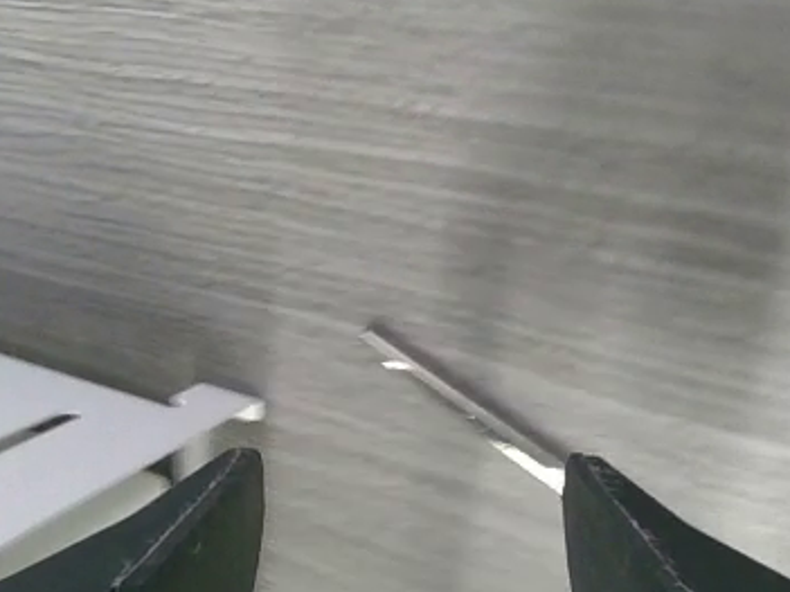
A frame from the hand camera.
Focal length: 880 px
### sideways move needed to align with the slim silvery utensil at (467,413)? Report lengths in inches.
Right 0.5in

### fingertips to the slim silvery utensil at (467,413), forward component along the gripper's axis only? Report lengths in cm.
~4.6cm

